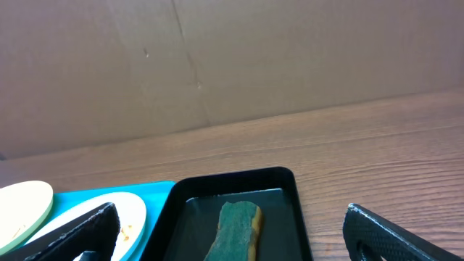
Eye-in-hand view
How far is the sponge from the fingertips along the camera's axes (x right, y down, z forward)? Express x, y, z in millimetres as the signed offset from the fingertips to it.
(14, 74, 205)

